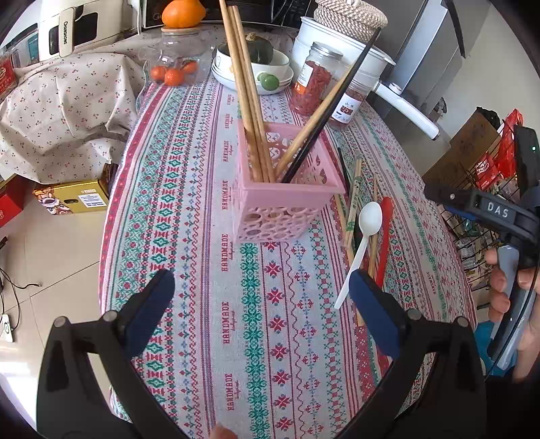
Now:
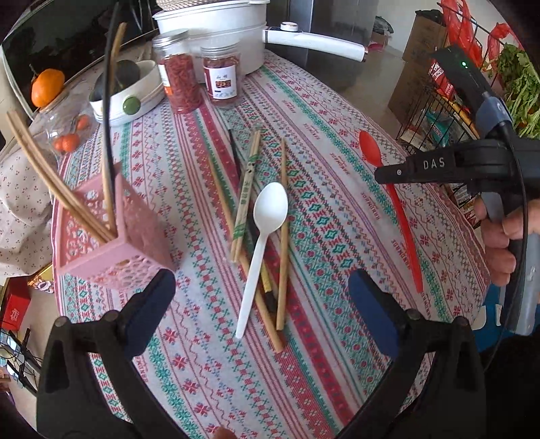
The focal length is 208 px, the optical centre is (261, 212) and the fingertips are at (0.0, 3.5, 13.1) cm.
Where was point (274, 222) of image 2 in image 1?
[372, 229]
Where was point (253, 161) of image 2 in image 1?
[359, 181]
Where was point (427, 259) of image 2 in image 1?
[443, 293]
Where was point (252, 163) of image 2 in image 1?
[358, 182]
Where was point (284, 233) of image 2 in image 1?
[374, 240]
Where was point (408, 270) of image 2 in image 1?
[434, 295]
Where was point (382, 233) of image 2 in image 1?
[423, 264]
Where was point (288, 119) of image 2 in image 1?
[376, 160]
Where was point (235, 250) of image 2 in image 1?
[348, 239]
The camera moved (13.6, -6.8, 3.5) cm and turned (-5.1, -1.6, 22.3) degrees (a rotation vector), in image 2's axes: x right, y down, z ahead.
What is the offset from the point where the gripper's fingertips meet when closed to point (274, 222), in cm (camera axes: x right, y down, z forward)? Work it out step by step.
Match in image 1: (372, 229)
Lens distortion: too large to triangulate
Depth ≈ 21.1 cm
Right of the camera = (x − centre x) × depth ÷ focal length = (274 − 261) × 21.1 ÷ 208 = 1.3 cm
Down from the camera = (y − centre y) × depth ÷ focal length = (222 − 212) × 21.1 ÷ 208 = 1.0 cm
From the fingertips = (right, down, depth) − fingertips = (1.3, 1.0, 21.1) − (0.0, 3.5, 13.1) = (1.3, -2.5, 8.0) cm
Between the fingers? no
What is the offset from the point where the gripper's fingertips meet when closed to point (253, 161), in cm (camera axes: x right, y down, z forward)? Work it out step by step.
Match in image 1: (359, 181)
Lens distortion: too large to triangulate
Depth ≈ 25.1 cm
Right of the camera = (x − centre x) × depth ÷ focal length = (253 − 261) × 25.1 ÷ 208 = -1.0 cm
Down from the camera = (y − centre y) × depth ÷ focal length = (161 − 212) × 25.1 ÷ 208 = -6.2 cm
From the fingertips = (right, down, depth) − fingertips = (-1.0, -6.2, 25.1) − (0.0, 3.5, 13.1) = (-1.0, -9.7, 12.0) cm
Between the fingers? no
